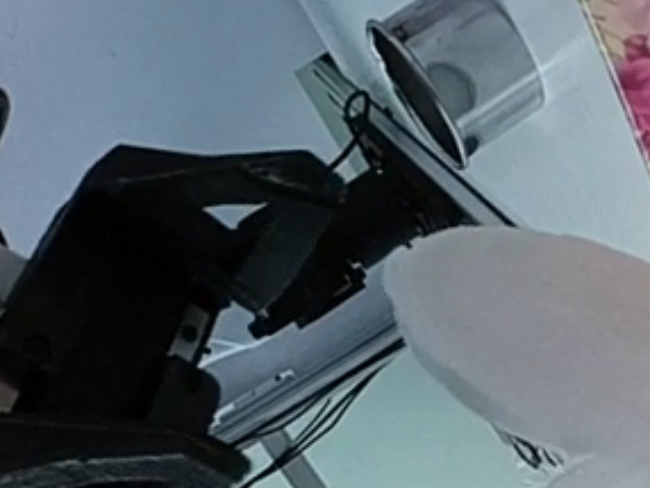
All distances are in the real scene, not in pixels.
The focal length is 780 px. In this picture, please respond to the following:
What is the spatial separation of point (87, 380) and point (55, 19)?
49.6cm

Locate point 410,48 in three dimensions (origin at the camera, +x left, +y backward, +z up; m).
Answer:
(-0.027, -0.236, 0.060)

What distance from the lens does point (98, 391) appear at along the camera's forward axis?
0.215 meters

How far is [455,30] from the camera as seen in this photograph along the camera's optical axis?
236mm

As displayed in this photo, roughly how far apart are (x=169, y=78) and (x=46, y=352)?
0.505 m

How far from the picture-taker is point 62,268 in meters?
0.214

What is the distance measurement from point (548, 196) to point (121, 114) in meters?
0.463

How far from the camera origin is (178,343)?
0.238 m

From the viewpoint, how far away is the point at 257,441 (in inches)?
34.78

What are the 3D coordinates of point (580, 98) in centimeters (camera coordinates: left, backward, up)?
(-7.6, -22.1, 4.2)

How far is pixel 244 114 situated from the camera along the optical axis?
709mm

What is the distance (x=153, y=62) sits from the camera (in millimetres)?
664

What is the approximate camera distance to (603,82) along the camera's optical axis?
0.647 ft

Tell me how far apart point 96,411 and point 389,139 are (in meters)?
0.388

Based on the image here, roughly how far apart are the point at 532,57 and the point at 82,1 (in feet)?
1.625

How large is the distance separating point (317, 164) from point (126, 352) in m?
0.085

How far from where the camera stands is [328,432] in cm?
89.3

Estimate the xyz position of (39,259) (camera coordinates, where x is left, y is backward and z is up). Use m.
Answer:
(0.080, -0.211, -0.006)
